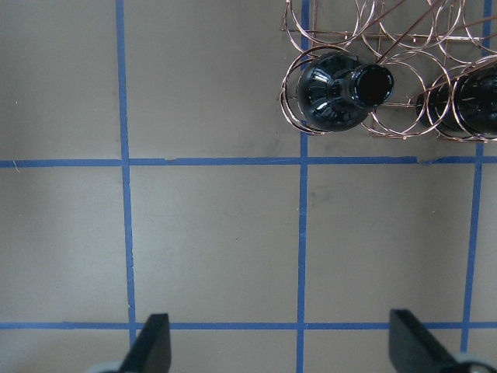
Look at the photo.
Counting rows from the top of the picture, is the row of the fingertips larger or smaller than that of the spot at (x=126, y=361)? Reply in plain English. The row number is smaller for the fingertips.
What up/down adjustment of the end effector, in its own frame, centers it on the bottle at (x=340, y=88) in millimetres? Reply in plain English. The up/down offset of the bottle at (x=340, y=88) from the tool axis, in the tool frame, is 123 millimeters up.
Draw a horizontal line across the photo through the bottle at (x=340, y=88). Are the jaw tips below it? Yes.
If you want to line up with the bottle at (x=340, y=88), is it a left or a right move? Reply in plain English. From the hand's current position, the bottle at (x=340, y=88) is to the right.
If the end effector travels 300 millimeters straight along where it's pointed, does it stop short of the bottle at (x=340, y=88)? No.
